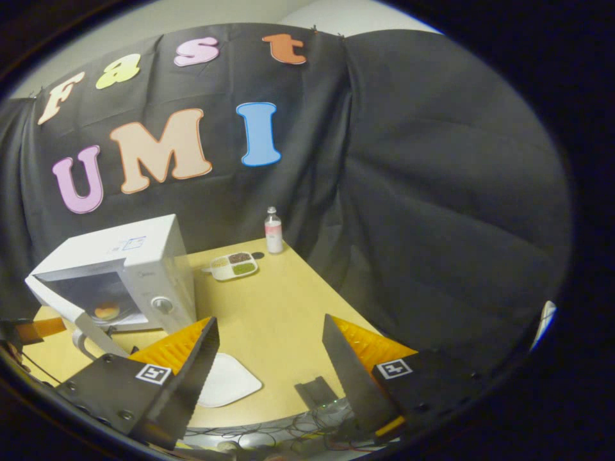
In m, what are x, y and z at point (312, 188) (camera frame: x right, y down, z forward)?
(0.030, -0.222, 0.941)

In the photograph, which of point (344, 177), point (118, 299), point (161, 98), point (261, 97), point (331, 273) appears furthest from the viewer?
point (331, 273)

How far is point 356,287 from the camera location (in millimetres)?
1042

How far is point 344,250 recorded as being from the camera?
1.059m

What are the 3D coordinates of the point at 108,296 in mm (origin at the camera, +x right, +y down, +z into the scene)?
(-584, 233, 362)

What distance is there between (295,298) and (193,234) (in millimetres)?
514

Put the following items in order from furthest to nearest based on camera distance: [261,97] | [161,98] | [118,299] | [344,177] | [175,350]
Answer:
[344,177]
[261,97]
[161,98]
[118,299]
[175,350]

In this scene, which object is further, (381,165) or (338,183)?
(338,183)

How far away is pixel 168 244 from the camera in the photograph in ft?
1.174

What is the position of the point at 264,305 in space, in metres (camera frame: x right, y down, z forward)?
(-0.108, 0.227, 0.500)

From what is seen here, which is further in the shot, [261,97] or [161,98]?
[261,97]

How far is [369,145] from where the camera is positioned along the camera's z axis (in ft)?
2.642

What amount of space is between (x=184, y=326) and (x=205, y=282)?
0.246 metres

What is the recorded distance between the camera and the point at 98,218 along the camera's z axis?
47.4 centimetres

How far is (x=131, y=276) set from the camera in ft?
0.850

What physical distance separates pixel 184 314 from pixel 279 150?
0.754 meters

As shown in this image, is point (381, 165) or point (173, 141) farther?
point (381, 165)

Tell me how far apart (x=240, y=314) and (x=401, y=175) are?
0.771 m

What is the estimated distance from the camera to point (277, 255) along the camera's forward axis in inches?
29.75

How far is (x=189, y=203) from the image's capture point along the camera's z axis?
2.250 ft

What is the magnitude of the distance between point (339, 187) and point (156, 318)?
941 millimetres

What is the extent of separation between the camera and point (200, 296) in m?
0.517

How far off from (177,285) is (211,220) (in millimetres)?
470
